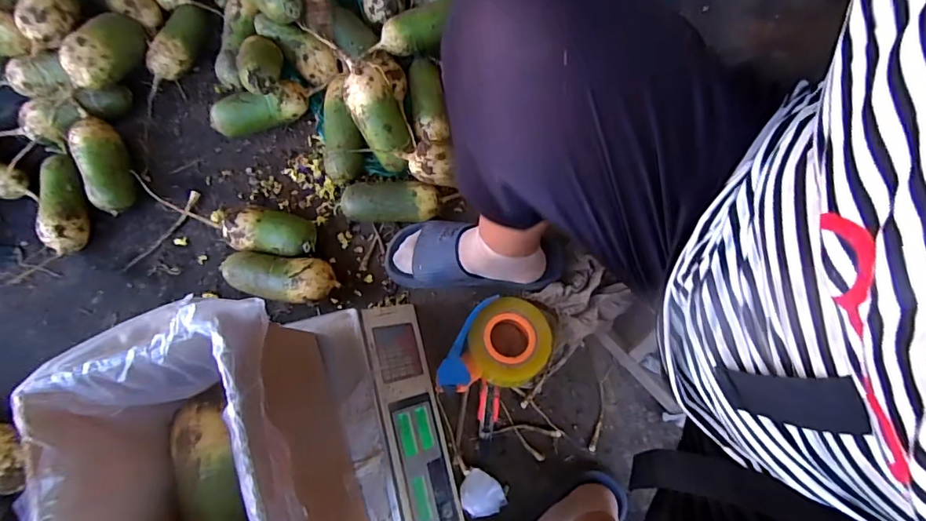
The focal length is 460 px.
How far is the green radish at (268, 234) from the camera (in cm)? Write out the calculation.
Endpoints: (220, 224), (316, 235)
Real size ≈ 15.4 cm
Apparent size = √((316 − 220)² + (235 − 224)²) = 97 px
Distance from the camera = focal length × real size / apparent size = 460 × 15.4 / 97 = 73.0 cm
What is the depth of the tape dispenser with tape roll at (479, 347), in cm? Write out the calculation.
Endpoints: (443, 360), (549, 359)
Real size ≈ 15.9 cm
Apparent size = √((549 − 443)² + (360 − 359)²) = 106 px
Distance from the camera = focal length × real size / apparent size = 460 × 15.9 / 106 = 69.0 cm
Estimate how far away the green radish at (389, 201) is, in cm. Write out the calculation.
Endpoints: (339, 201), (439, 201)
Real size ≈ 16.0 cm
Apparent size = 439 − 339 = 100 px
Distance from the camera = focal length × real size / apparent size = 460 × 16.0 / 100 = 73.6 cm
